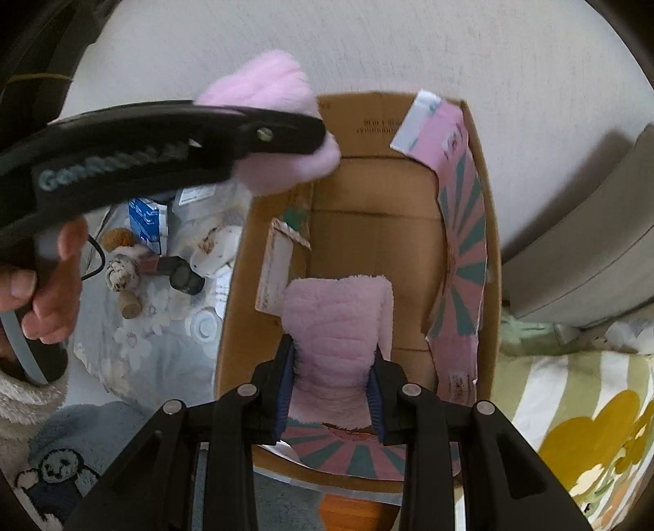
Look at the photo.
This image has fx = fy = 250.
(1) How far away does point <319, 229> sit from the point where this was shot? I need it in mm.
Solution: Approximately 260 mm.
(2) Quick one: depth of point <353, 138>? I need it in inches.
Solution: I'd estimate 9.8 in.
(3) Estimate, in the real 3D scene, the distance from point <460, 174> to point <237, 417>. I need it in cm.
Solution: Approximately 23.8 cm.
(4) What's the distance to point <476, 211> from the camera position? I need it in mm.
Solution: Looks like 160 mm.
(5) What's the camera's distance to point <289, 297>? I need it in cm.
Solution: About 11.9 cm.
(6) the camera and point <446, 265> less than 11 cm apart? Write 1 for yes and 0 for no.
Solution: 0
